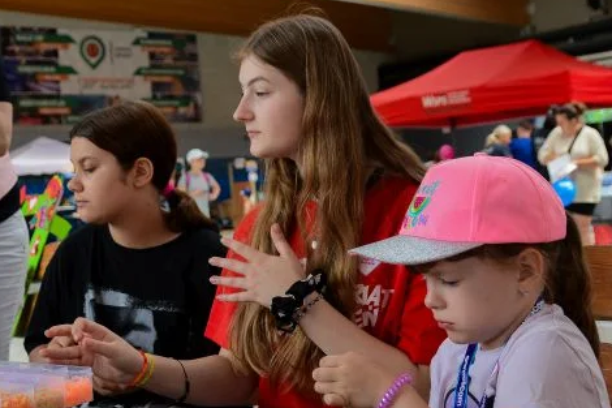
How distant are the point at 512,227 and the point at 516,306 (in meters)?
0.11

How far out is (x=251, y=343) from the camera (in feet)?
4.76

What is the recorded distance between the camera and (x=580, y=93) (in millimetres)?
7487

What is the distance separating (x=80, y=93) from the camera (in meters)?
11.6

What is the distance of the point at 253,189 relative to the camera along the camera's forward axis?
483 inches

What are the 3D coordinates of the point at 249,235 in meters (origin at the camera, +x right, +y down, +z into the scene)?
(-0.10, 0.06, 1.62)

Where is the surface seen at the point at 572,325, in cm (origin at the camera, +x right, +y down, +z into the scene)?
(32, 15, 116)

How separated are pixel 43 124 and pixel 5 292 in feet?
32.3

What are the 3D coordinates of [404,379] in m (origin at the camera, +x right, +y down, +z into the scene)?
(0.11, 0.20, 1.03)

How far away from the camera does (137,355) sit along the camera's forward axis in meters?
1.47

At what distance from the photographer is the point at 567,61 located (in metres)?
7.82

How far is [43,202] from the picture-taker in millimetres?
5285

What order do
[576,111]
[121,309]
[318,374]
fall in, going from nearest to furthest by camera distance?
[318,374], [121,309], [576,111]

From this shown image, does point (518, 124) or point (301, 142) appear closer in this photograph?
point (301, 142)

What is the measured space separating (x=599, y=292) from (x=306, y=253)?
17.5 inches

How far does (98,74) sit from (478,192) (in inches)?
436

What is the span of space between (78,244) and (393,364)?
3.15ft

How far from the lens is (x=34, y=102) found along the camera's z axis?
11.2 m

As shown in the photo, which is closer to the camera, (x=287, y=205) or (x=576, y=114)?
(x=287, y=205)

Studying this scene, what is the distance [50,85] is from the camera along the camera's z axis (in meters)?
11.2

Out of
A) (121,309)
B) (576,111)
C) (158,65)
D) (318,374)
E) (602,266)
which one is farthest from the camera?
(158,65)

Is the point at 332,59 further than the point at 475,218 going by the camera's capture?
Yes

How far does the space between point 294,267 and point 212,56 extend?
1173 centimetres
